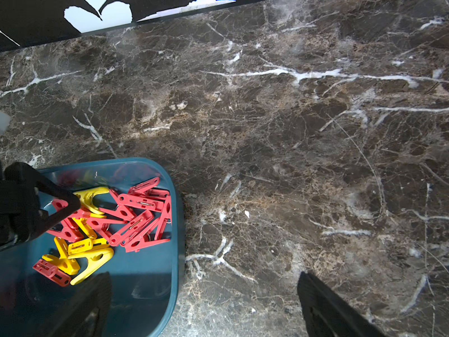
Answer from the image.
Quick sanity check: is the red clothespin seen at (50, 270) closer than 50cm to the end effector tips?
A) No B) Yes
B
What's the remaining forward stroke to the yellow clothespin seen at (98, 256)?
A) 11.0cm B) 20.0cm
A
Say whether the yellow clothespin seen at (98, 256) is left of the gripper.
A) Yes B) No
A
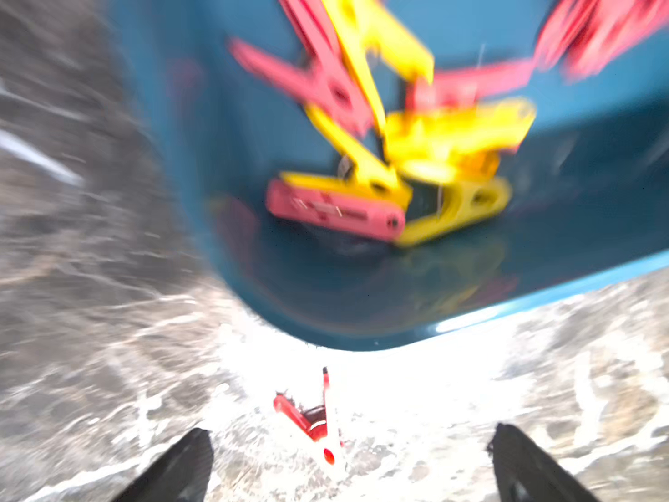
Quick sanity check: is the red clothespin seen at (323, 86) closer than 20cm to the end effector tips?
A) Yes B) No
A
